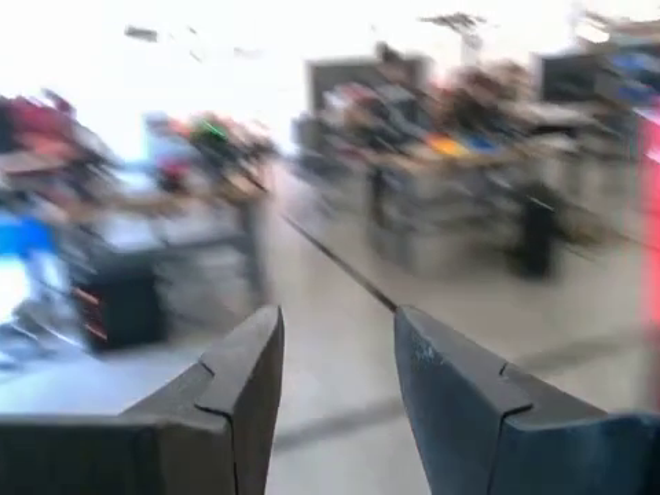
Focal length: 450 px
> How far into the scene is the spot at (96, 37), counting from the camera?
Looks like 4044 millimeters.
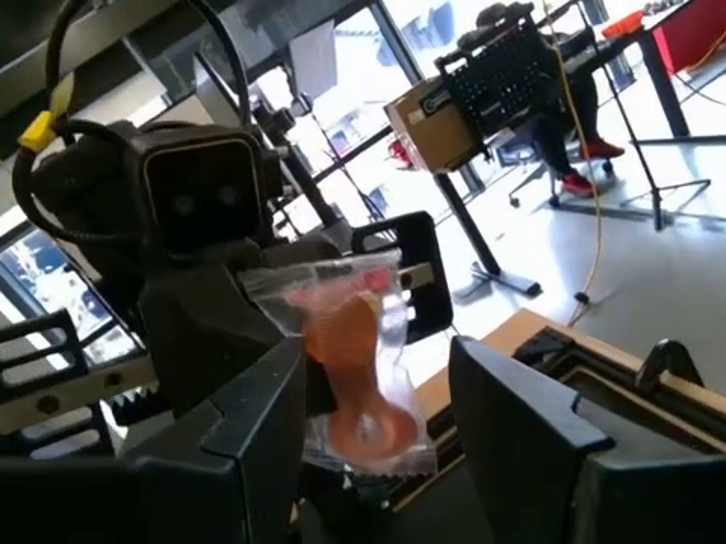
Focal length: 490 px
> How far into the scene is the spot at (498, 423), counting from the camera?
Looks like 82 millimeters.
